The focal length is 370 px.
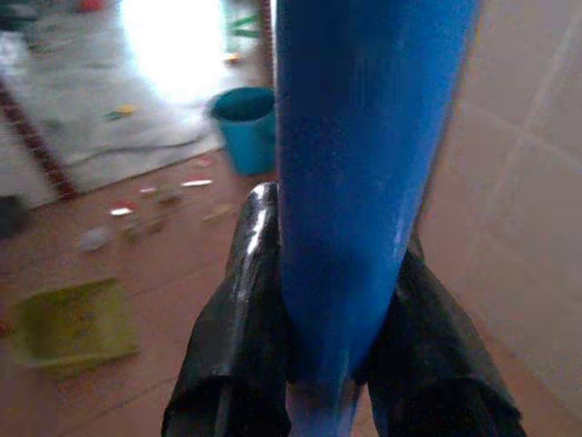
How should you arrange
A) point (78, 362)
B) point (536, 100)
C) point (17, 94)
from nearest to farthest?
point (536, 100) < point (78, 362) < point (17, 94)

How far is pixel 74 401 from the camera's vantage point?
837 millimetres

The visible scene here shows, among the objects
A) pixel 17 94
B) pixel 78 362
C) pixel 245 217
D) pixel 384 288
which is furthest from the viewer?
pixel 17 94

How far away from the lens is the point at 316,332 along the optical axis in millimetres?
62

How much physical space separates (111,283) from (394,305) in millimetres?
1098

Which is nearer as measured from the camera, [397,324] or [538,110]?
[397,324]

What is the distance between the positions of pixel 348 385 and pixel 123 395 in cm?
93.7

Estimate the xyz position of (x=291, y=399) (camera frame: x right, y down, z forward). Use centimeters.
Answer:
(0.0, 4.0, 8.0)

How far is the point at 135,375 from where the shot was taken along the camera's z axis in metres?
0.861

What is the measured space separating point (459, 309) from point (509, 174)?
0.748 m

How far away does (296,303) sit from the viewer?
61 millimetres

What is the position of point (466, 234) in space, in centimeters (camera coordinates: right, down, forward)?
(40.3, 4.0, 85.5)

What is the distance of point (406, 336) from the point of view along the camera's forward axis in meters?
0.061

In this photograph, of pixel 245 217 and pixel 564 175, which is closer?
pixel 245 217

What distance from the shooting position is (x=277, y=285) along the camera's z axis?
6.5cm

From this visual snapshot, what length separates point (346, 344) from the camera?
6.4cm

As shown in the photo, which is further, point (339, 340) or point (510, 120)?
point (510, 120)

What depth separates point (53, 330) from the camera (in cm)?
93.5

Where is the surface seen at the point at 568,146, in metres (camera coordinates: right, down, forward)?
(0.438, -0.112, 0.586)

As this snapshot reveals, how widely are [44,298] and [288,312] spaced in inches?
42.75

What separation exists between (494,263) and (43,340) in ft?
3.544

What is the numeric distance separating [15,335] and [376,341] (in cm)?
102.8

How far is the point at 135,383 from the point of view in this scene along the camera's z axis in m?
0.850
